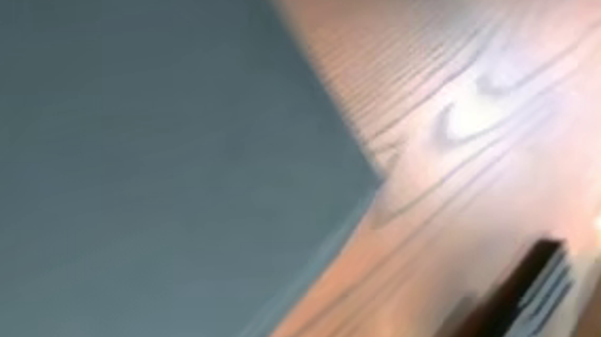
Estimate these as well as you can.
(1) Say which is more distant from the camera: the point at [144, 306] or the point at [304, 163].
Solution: the point at [304, 163]
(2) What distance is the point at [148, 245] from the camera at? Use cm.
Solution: 26.4 centimetres
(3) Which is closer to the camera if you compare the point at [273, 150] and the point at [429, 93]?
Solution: the point at [273, 150]
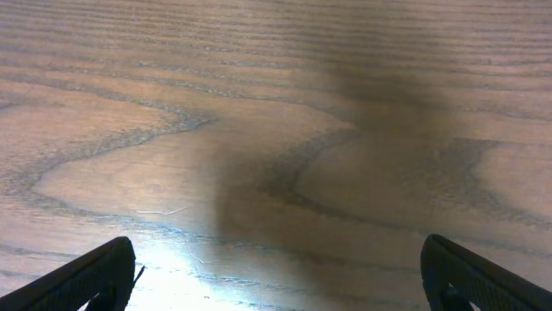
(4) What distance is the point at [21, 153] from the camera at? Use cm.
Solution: 15.9 centimetres
